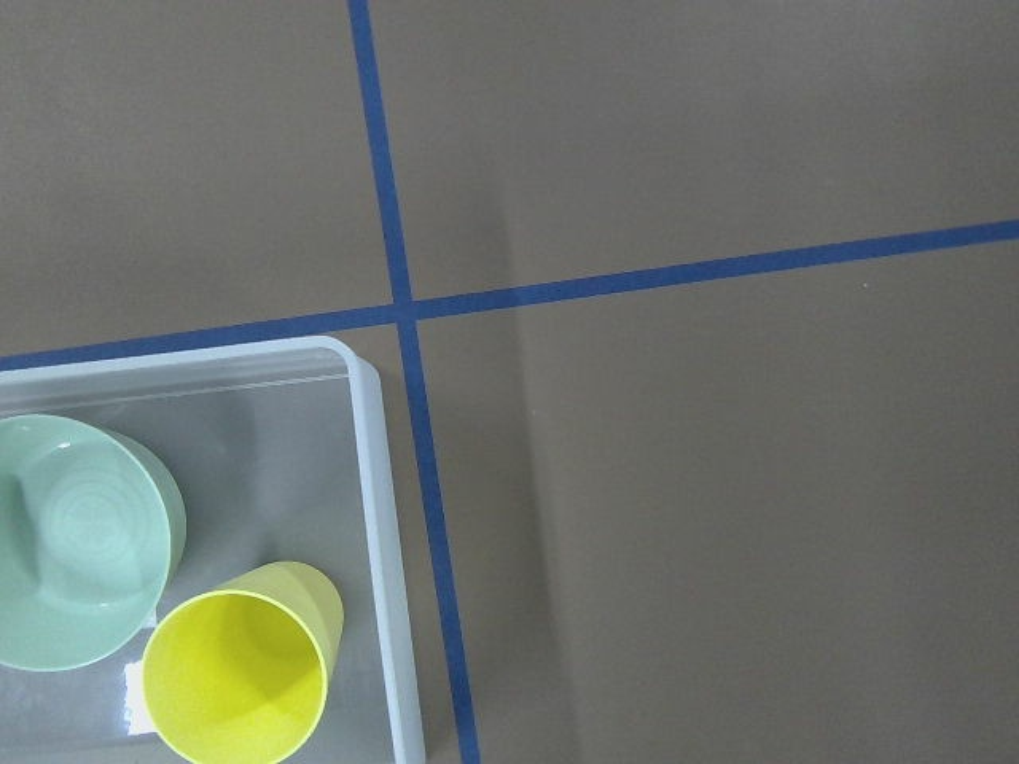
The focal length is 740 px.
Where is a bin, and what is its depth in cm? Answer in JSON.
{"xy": [382, 526], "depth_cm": 30.7}
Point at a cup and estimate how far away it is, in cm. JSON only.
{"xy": [241, 678], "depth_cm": 35.4}
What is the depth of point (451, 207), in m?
0.376
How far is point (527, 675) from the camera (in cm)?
38.3
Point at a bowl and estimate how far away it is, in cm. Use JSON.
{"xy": [78, 541], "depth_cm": 37.8}
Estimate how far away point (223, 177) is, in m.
0.374
